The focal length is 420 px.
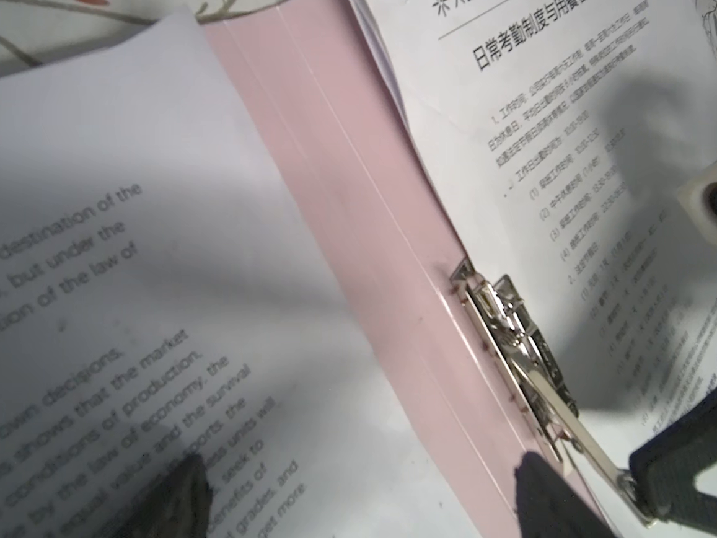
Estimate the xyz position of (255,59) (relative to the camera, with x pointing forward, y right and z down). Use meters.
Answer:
(0.121, -0.031, -0.059)

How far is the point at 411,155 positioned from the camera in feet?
0.49

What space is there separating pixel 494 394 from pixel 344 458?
0.07 meters

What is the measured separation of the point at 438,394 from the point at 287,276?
64mm

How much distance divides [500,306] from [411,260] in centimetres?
4.4

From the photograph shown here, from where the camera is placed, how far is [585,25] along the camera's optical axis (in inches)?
8.23

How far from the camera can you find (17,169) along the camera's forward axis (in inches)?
3.43

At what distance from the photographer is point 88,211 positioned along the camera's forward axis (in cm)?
9.3

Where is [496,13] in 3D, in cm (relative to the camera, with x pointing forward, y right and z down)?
(17.4, 6.0, -10.4)

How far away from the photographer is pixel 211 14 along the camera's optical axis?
117mm

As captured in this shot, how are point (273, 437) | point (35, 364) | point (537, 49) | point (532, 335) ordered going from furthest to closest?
point (537, 49)
point (532, 335)
point (273, 437)
point (35, 364)

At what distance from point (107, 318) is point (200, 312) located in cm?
2.0

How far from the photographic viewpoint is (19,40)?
0.09 m

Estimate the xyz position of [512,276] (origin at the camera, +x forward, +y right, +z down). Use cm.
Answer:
(16.7, 6.1, 0.2)

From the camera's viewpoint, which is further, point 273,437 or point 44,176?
point 273,437

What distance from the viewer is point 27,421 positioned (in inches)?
3.31

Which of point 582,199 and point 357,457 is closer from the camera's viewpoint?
point 357,457

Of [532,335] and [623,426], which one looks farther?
[623,426]

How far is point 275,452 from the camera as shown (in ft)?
0.36

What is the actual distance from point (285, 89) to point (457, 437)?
119 mm

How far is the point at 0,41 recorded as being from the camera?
3.49 inches

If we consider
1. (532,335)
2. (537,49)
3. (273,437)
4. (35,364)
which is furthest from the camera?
(537,49)

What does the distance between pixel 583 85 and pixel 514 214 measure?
0.288 feet
